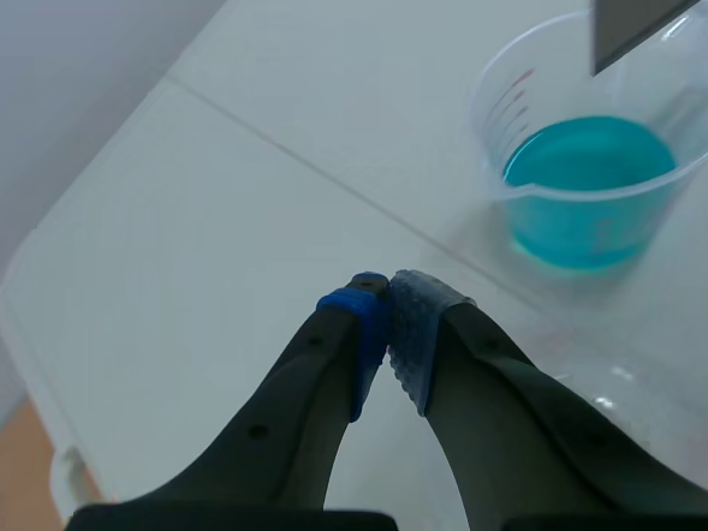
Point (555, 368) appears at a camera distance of 23 centimetres.
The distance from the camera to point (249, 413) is 7 centimetres.
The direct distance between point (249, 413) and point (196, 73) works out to 45 centimetres.
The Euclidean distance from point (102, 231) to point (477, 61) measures 33 centimetres.
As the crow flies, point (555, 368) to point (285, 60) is 32 centimetres.
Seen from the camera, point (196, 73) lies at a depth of 45 centimetres.
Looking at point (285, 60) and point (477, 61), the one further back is point (285, 60).
